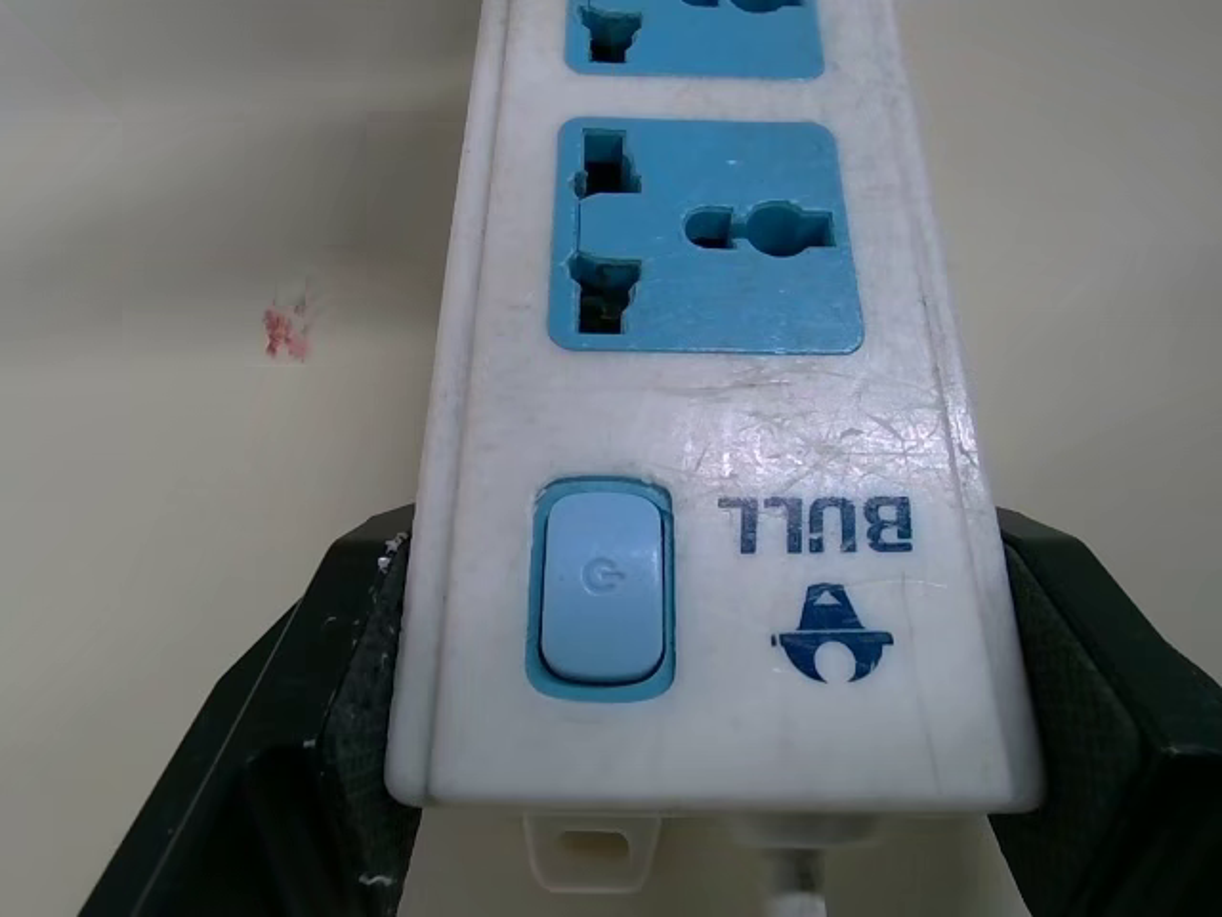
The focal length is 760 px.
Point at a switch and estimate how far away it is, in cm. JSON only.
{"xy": [604, 591], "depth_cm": 6.9}
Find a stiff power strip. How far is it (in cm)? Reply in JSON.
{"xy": [707, 581], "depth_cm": 7.0}
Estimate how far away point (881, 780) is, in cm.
6.4
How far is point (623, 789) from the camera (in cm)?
6.5
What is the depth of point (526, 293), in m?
0.082
